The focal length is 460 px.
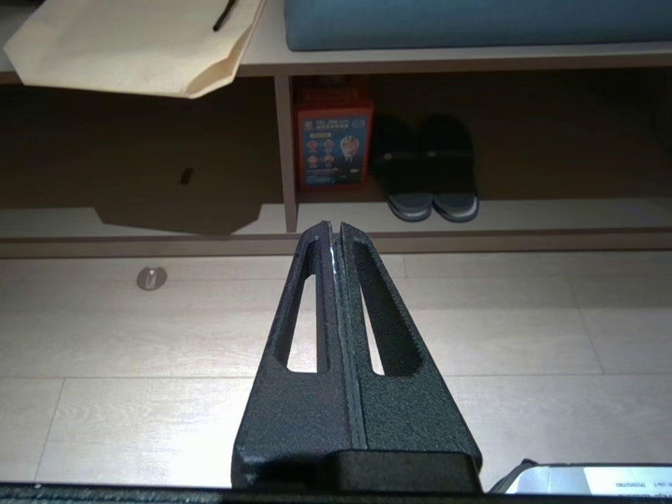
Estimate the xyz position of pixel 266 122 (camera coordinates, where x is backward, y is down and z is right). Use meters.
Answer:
(-1.015, -0.292, -0.156)

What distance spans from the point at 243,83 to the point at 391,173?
45.1 cm

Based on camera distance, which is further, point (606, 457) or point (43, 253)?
point (43, 253)

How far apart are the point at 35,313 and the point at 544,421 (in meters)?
0.92

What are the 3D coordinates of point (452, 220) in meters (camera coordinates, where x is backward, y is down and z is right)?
(-0.878, -0.059, 0.216)

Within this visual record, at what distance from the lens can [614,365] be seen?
815mm

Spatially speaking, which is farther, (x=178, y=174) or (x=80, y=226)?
(x=178, y=174)

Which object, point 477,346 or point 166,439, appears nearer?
point 166,439

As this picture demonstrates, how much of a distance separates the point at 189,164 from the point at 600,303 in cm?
84.4

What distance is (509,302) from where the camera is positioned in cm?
87.4

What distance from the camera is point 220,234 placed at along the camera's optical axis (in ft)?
2.79

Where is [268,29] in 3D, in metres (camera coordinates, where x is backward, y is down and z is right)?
(-0.600, -0.296, -0.090)

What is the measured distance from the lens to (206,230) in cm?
85.1

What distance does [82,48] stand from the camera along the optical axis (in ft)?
1.80

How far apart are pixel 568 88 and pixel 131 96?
1.02 metres

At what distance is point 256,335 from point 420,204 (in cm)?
38.6

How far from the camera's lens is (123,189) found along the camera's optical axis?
896 mm

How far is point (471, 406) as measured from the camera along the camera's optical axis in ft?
2.49

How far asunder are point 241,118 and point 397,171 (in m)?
0.38

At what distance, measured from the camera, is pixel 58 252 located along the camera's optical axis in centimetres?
86.0

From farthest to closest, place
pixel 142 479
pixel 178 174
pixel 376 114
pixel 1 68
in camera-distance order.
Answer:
pixel 376 114, pixel 178 174, pixel 142 479, pixel 1 68

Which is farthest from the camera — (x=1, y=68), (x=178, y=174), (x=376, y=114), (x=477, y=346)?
(x=376, y=114)

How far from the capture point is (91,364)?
76.5cm
